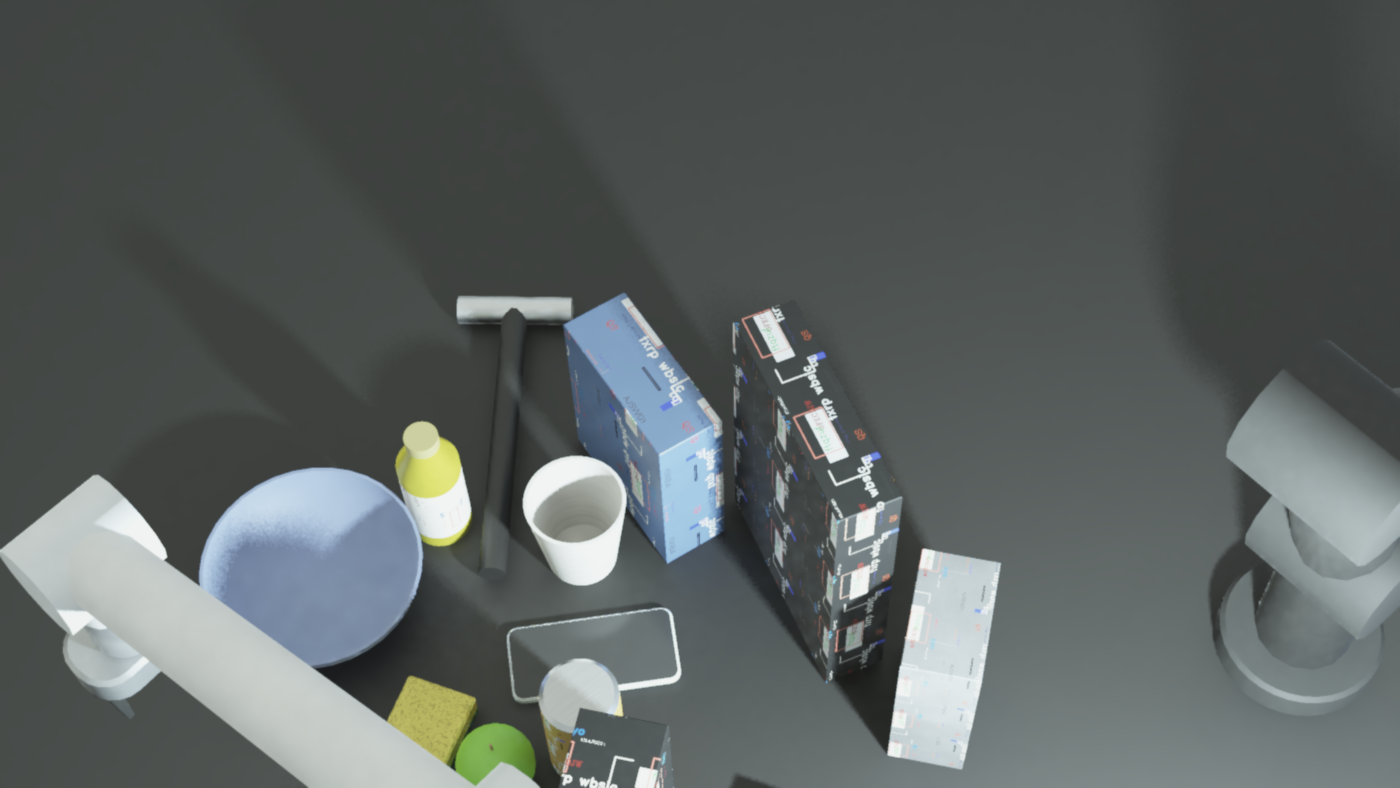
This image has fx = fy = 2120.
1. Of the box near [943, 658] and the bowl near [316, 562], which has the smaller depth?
The box.
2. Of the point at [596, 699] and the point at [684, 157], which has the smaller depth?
The point at [596, 699].
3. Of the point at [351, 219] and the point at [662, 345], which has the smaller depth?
The point at [662, 345].
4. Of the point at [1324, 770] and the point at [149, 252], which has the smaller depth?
The point at [1324, 770].
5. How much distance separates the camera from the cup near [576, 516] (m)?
1.93 meters.
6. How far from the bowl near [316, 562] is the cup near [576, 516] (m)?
0.24 meters.
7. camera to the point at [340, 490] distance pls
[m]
1.93 meters.
